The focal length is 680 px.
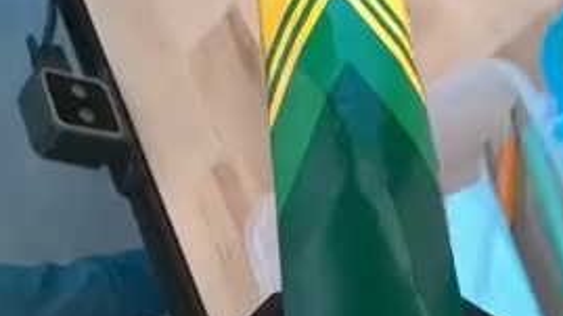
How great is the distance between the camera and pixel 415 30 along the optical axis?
0.985 ft

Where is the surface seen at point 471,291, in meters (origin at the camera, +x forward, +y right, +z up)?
(0.237, 0.068, -0.048)

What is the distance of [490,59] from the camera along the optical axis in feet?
0.902

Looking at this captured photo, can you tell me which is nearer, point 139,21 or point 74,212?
point 139,21

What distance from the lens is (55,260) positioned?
165.9cm

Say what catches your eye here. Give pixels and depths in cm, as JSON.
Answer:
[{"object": "yellow-green stick", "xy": [344, 139], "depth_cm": 8.8}]

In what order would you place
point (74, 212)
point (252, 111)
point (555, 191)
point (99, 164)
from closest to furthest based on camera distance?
point (555, 191) → point (252, 111) → point (99, 164) → point (74, 212)

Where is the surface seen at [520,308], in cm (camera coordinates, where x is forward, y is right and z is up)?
(23.3, 8.4, -5.3)

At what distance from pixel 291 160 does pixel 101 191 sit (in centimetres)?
156.2

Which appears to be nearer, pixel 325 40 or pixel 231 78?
pixel 325 40

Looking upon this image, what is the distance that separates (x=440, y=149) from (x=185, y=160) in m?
0.151

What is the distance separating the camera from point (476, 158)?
269 mm

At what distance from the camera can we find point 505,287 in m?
0.234

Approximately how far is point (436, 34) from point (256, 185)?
113mm

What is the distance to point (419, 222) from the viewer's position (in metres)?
0.084

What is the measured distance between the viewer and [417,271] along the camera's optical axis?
0.265 feet

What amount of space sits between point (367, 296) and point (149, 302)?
3.115 feet

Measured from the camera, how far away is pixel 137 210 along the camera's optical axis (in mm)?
389
